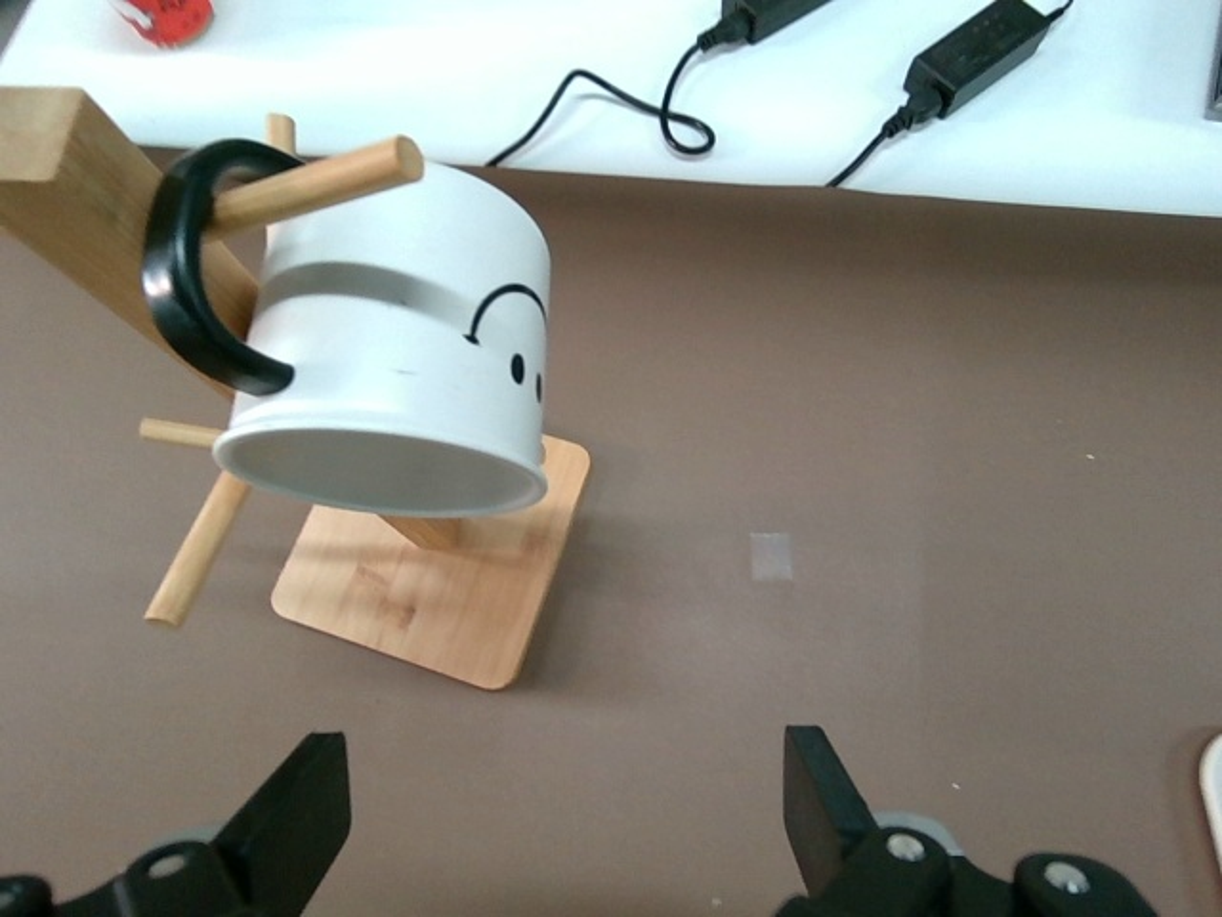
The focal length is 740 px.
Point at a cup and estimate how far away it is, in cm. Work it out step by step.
Position in the image: (388, 373)
Opposite edges: (153, 314), (545, 346)
Size in the image = √((545 - 153)² + (346 - 314)²) = 393 px
Actual size ≈ 10.2 cm
Depth = focal length · actual size / size in the image = 740 · 10.2 / 393 = 19.2 cm
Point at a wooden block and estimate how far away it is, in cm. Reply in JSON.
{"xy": [451, 612], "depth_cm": 44.4}
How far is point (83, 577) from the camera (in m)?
0.471
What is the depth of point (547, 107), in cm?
59.3
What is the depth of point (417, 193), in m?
0.202
